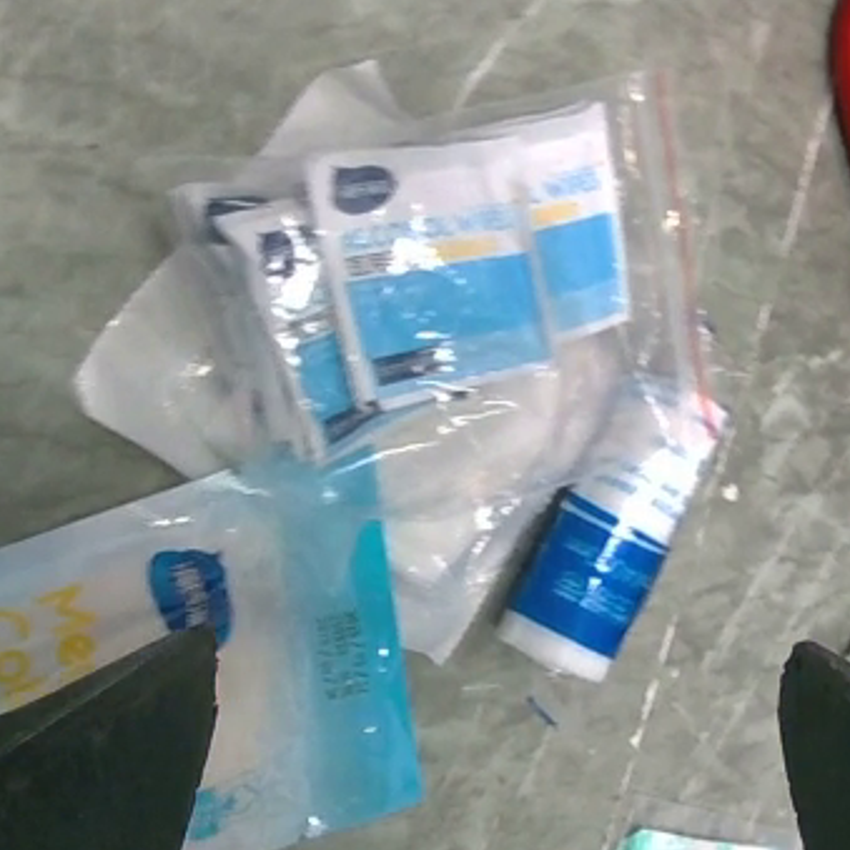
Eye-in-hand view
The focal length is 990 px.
Turning the picture a quarter turn counterclockwise, is the blue-and-white bottle at (603, 570) then below or above the blue-printed pouch at (38, 658)?
a) below
b) above
=> b) above
With the camera's leftward direction counted as positive, is the sideways correction the gripper needs to line up with the blue-printed pouch at (38, 658) negative or positive?
a) positive
b) negative
=> a) positive
